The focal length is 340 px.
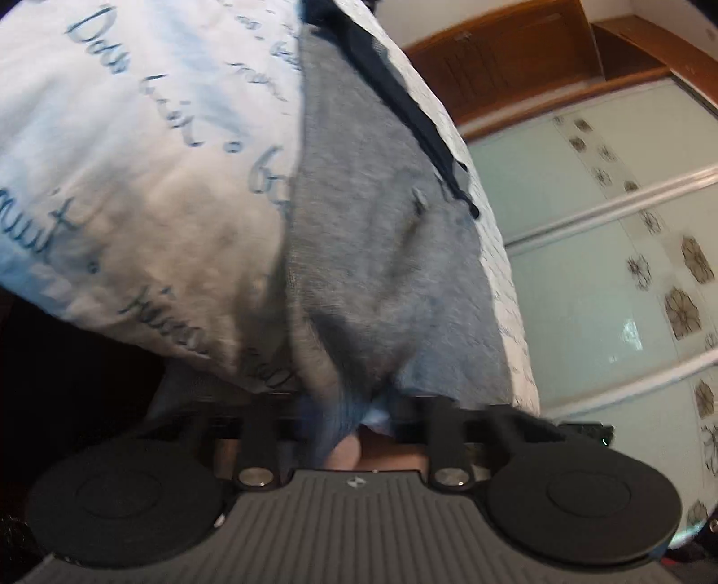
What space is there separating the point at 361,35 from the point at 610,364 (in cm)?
111.2

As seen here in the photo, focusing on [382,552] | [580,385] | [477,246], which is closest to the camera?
[382,552]

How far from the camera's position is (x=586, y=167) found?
1164 mm

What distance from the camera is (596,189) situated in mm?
1098

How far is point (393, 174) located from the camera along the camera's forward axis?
0.256 metres

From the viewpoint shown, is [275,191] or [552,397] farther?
[552,397]

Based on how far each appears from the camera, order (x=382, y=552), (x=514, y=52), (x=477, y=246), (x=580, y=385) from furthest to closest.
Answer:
(x=514, y=52)
(x=580, y=385)
(x=477, y=246)
(x=382, y=552)

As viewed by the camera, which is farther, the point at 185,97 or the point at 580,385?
the point at 580,385

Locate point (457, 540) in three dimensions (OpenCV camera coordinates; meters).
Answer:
(0.017, 0.039, 0.042)

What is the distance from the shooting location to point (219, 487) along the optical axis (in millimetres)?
55

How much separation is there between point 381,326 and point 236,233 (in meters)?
0.073

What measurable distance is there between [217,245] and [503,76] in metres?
3.068

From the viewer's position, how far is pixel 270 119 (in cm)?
13.5

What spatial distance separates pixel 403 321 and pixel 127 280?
0.120m

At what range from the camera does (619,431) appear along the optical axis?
70.4 centimetres

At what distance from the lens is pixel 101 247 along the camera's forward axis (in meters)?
0.083

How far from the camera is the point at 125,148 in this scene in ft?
0.262

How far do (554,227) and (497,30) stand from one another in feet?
6.437

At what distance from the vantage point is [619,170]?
104.1cm

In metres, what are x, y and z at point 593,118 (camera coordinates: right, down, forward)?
(1.256, -0.959, 1.219)

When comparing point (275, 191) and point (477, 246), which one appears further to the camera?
point (477, 246)

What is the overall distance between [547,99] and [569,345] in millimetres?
2488

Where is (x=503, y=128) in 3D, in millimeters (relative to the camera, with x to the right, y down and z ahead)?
(838, -977, 1569)
